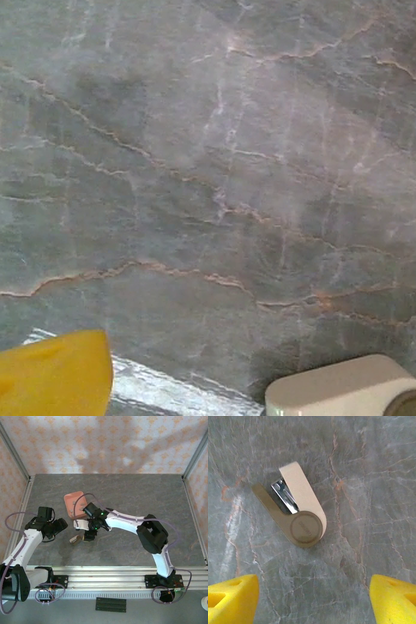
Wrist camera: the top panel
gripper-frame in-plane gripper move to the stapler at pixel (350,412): right by 2.6 cm, then down by 8.3 cm
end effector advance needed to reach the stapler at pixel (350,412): 5.0 cm
